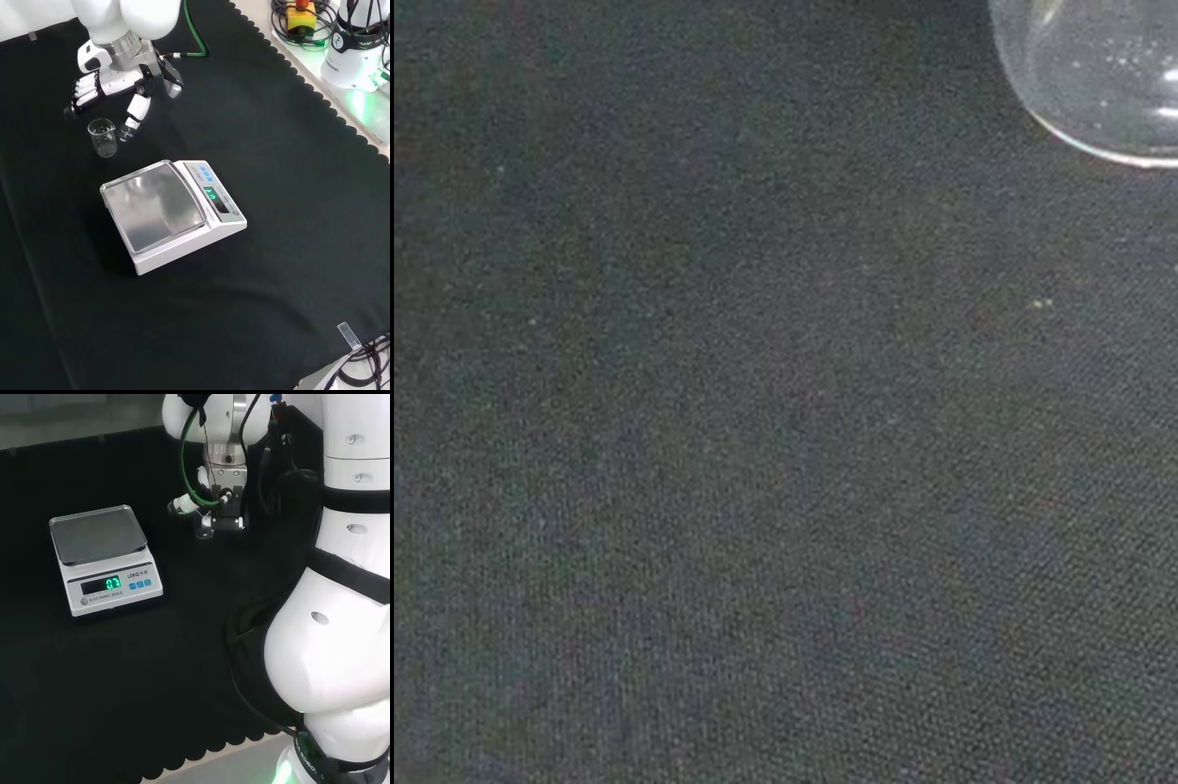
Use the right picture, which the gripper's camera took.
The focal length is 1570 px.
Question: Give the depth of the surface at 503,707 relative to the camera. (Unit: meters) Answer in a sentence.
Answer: From the viewpoint of this photo, the surface at 503,707 is 0.173 m away.

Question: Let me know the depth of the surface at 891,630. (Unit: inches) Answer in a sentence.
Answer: From the viewpoint of this photo, the surface at 891,630 is 6.7 in away.

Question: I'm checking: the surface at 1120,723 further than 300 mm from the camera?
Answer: no

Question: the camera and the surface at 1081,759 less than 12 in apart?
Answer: yes

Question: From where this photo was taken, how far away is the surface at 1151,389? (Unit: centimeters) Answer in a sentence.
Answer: In this image, the depth of the surface at 1151,389 is roughly 18.2 cm.

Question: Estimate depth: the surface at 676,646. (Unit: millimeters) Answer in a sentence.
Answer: From the viewpoint of this photo, the surface at 676,646 is 174 mm away.

